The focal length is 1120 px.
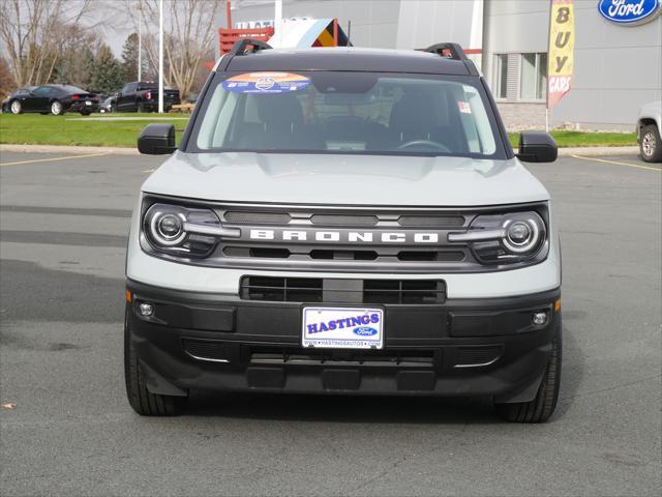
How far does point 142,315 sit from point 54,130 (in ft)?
95.1

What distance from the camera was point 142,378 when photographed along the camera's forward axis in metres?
5.10

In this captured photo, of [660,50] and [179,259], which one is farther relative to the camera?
[660,50]

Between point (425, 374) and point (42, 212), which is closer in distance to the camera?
point (425, 374)

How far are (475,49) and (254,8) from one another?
1596 centimetres

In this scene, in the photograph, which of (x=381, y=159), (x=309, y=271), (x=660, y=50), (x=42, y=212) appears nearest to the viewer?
(x=309, y=271)

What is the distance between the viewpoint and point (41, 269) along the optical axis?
9.62m

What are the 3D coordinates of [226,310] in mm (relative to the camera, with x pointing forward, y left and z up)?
(4629, 435, -255)

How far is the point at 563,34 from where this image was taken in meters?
30.5

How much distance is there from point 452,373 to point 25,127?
32.0m

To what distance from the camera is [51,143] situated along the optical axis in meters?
27.2

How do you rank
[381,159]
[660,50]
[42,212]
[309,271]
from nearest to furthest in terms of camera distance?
[309,271] < [381,159] < [42,212] < [660,50]

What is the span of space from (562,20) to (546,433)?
27.0 meters

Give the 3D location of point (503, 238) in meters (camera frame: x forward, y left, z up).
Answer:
(4.78, -0.74, 0.04)

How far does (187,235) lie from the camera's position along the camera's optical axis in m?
4.79

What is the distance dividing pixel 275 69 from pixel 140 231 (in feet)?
5.69

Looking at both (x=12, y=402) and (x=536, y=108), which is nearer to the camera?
(x=12, y=402)

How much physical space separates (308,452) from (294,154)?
155 cm

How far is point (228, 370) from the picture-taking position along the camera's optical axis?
477 centimetres

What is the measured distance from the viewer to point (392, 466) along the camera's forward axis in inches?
184

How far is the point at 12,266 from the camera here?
9.79 metres

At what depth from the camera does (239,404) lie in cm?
557

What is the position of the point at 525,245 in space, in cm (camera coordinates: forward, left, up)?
(483, -84, 1)
